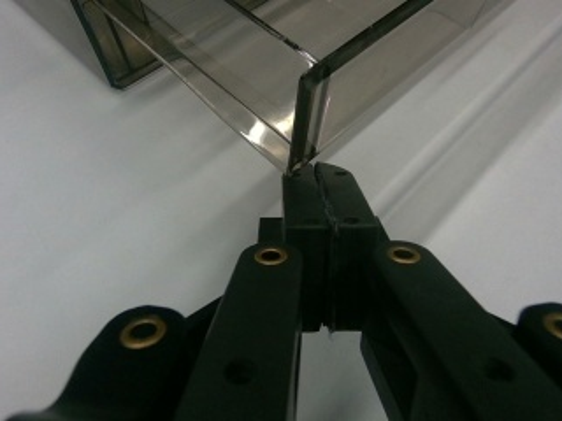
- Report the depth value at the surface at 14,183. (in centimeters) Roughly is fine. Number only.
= 13
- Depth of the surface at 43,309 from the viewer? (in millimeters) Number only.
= 105
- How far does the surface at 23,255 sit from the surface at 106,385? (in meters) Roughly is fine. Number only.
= 0.08
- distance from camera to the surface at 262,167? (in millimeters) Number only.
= 129
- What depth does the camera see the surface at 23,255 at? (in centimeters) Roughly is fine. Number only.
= 11
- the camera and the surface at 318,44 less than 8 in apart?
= Yes.
